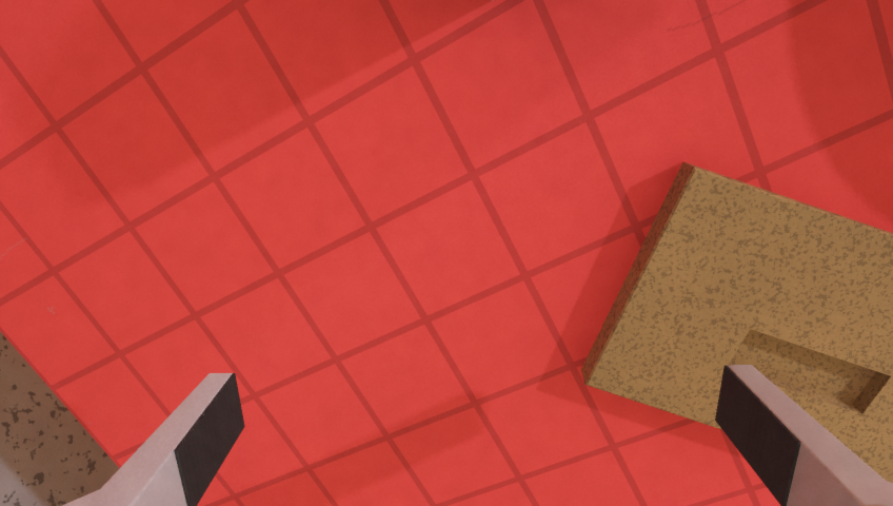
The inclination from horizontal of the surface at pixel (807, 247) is 0°.
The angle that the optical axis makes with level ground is 69°.
